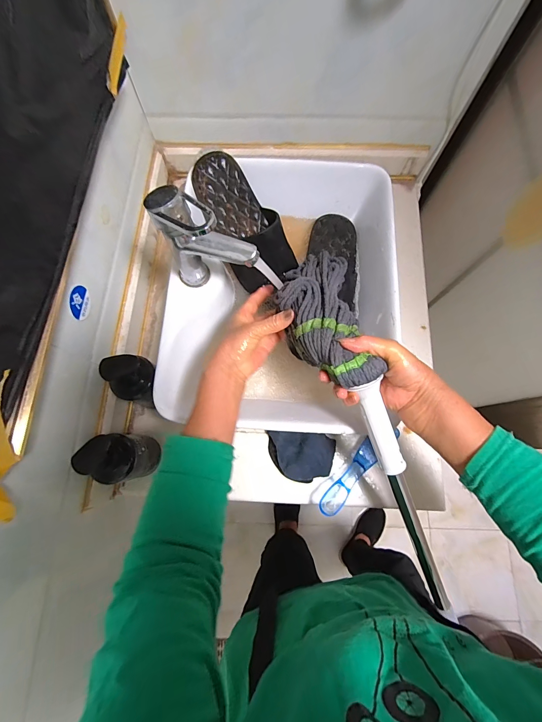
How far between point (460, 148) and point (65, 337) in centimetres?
86.0

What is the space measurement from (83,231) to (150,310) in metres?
0.20

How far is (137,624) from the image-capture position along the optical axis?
221 mm

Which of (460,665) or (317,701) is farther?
(460,665)

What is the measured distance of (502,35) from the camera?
0.47 meters

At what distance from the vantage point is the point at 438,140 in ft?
2.07

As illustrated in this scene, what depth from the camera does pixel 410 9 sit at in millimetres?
457

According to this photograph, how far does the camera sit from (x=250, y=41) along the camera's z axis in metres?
0.50

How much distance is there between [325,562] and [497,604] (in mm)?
614

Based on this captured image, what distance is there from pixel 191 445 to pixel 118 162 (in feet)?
1.61

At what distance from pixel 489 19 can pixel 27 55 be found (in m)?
0.61

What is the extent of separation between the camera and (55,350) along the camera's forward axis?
0.41 meters

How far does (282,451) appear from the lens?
53.6 centimetres

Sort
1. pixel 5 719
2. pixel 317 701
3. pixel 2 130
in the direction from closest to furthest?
pixel 317 701, pixel 2 130, pixel 5 719

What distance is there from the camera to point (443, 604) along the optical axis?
1.586 ft

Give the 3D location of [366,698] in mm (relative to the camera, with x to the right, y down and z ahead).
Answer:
(60, 212, 196)

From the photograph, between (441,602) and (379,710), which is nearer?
(379,710)

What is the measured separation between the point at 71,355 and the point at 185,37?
0.54 metres

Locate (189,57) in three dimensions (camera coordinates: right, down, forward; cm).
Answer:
(-13.7, -51.2, 52.7)

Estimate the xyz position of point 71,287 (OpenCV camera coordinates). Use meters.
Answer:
(-0.273, -0.100, 0.428)

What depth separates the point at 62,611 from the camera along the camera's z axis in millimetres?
428

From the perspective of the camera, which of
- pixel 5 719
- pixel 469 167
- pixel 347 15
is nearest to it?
pixel 5 719

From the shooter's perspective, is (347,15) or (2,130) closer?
(2,130)
